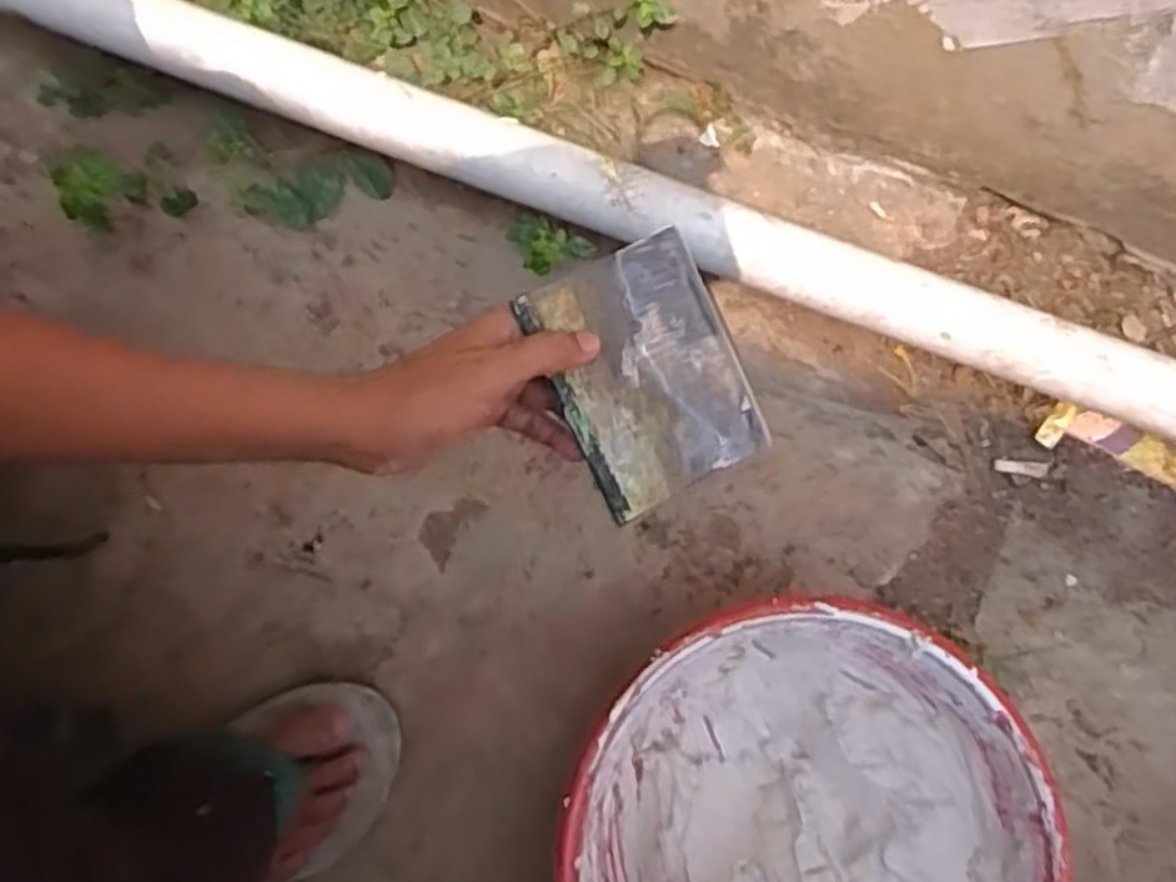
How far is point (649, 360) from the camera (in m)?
0.468
